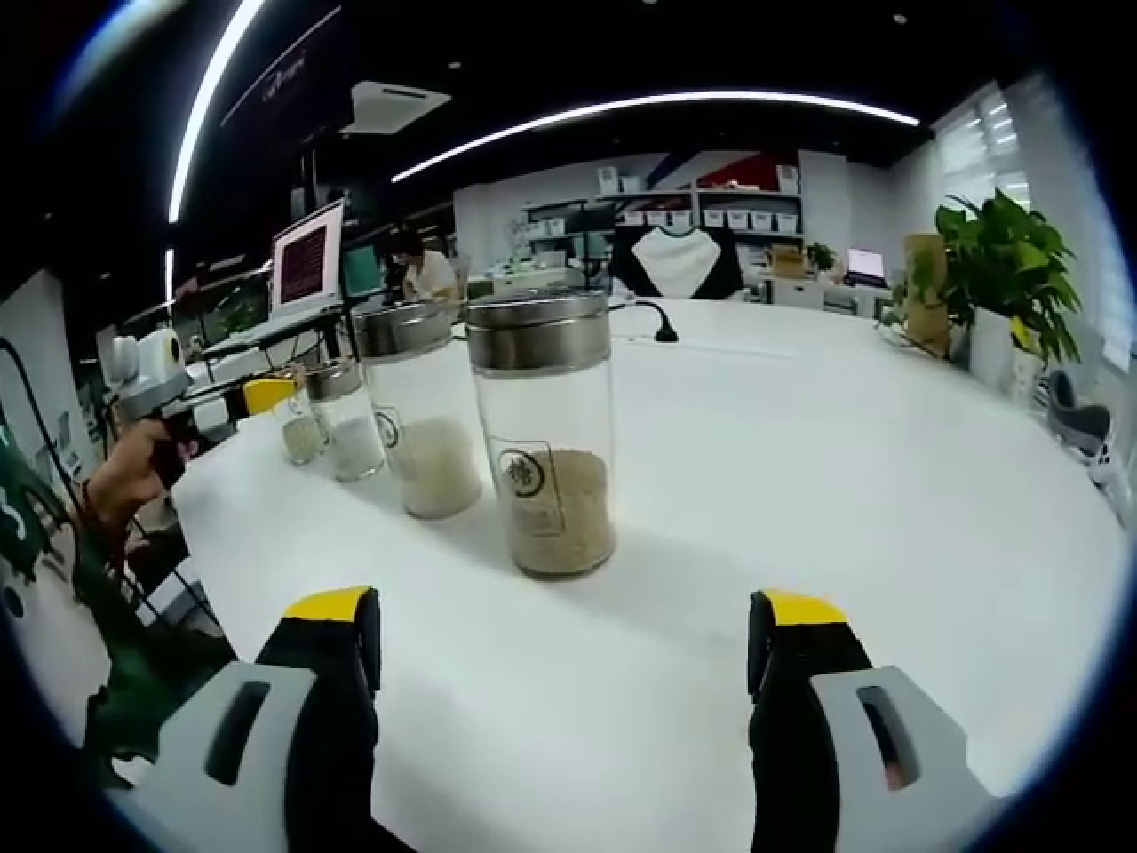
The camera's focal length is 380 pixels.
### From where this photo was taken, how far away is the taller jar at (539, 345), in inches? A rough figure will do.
About 5 inches.

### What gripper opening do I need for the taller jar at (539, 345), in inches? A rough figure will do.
About 2 inches.

